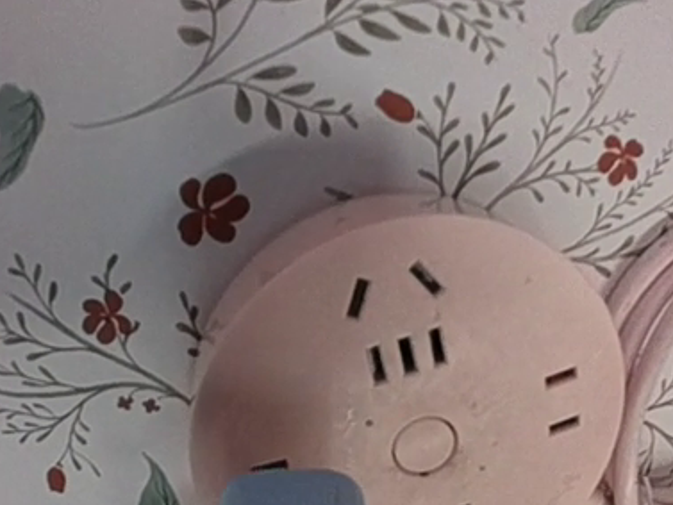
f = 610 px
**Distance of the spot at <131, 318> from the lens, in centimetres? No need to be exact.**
Depth: 14 centimetres.

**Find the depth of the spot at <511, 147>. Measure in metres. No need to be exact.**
0.14 metres, roughly.

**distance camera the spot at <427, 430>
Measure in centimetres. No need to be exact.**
12 centimetres.

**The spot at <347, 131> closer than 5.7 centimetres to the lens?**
No.

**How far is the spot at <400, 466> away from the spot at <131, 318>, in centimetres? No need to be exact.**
That's roughly 7 centimetres.

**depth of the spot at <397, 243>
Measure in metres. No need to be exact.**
That's 0.11 metres.

